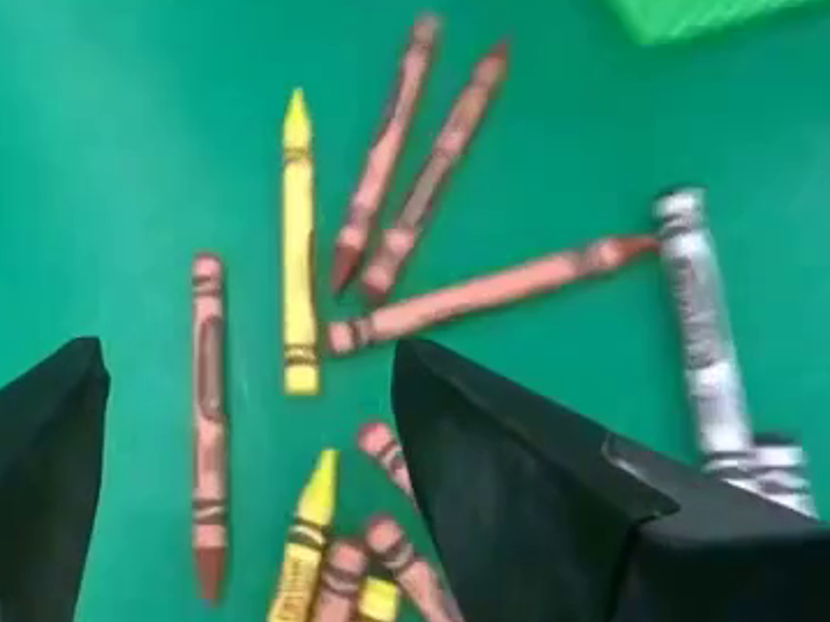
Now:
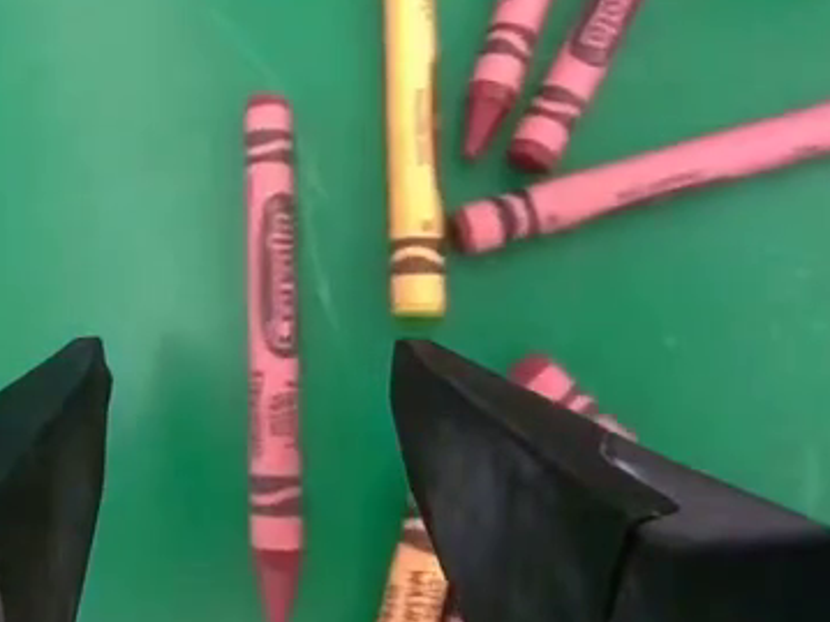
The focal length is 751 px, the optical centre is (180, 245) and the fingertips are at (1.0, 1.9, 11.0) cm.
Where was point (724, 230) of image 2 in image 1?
[490, 340]
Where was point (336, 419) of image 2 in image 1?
[247, 463]
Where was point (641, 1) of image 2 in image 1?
[438, 192]
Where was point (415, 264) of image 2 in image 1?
[299, 361]
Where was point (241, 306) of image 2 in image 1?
[187, 390]
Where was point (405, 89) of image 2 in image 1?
[294, 249]
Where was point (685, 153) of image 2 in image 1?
[464, 289]
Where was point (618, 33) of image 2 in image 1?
[423, 213]
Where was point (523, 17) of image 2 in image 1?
[367, 203]
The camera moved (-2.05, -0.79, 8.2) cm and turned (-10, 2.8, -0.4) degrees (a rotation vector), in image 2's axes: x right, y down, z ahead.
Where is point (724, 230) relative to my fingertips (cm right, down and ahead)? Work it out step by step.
In image 1: (490, 340)
Lens distortion: small
Corrected for the turn = (490, 340) rotated by (10, -2.8, 0.4) degrees = (446, 210)
Parallax in x = 446 − 724 = -278 px
Pixels from centre = 446 − 180 = 266 px
Depth = (focal length × move right − pixels from centre × move ahead) ÷ parallax = (751 × (-2.05) − 266 × 8.2) ÷ (-278) = (-1539.55 − 2181.2) ÷ (-278) = -3720.75 ÷ (-278) = 13.4 cm
Right of the camera ≈ 9.9 cm
Down from the camera ≈ -0.3 cm
From the fingertips = (right, down, depth) − fingertips = (9.9, -0.3, 13.4) − (1.0, 1.9, 11.0) = (8.9, -2.2, 2.4) cm
Would the fingertips close on that exact spot? no
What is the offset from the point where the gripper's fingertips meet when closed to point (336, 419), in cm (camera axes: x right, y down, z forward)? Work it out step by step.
In image 1: (247, 463)
Lens distortion: small
Corrected for the turn = (247, 463) rotated by (10, -2.8, 0.4) degrees = (207, 326)
Parallax in x = 207 − 336 = -129 px
Pixels from centre = 207 − 180 = 27 px
Depth = (focal length × move right − pixels from centre × move ahead) ÷ parallax = (751 × (-2.05) − 27 × 8.2) ÷ (-129) = (-1539.55 − 221.4) ÷ (-129) = -1760.95 ÷ (-129) = 13.7 cm
Right of the camera = (x − centre x) × depth ÷ focal length = (336 − 180) × 13.7 ÷ 751 = 2.8 cm
Down from the camera = (y − centre y) × depth ÷ focal length = (419 − 245) × 13.7 ÷ 751 = 3.2 cm
From the fingertips = (right, down, depth) − fingertips = (2.8, 3.2, 13.7) − (1.0, 1.9, 11.0) = (1.8, 1.3, 2.7) cm
Would the fingertips close on that exact spot? no
